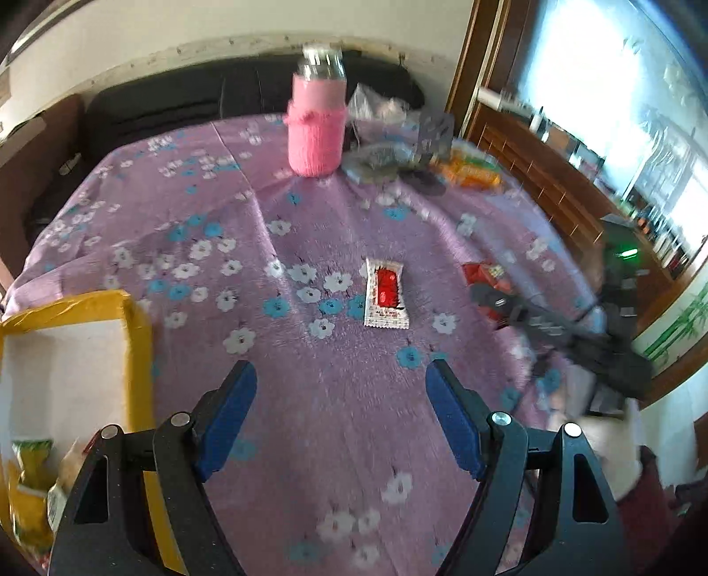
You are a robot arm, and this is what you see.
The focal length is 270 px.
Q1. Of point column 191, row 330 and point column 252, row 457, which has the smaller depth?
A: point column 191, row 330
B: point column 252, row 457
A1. B

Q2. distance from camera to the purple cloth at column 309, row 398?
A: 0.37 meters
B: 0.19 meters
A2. B

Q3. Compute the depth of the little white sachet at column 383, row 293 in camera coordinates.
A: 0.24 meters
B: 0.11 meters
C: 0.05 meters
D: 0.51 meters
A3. A

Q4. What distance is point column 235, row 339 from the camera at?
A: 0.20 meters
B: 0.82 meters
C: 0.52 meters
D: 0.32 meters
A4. A

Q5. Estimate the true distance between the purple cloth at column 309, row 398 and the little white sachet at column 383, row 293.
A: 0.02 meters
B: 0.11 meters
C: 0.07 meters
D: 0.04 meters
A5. B

